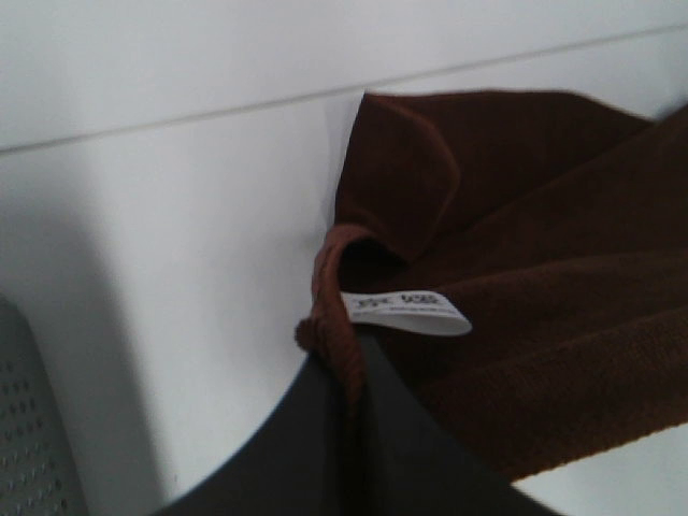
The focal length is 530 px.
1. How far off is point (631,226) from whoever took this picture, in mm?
347 mm
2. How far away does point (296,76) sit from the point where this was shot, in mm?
354 mm
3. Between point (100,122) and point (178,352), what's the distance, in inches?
6.0 in
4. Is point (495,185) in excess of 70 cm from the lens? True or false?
false
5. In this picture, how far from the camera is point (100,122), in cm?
33.6 cm
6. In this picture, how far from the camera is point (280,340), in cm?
32.0 cm
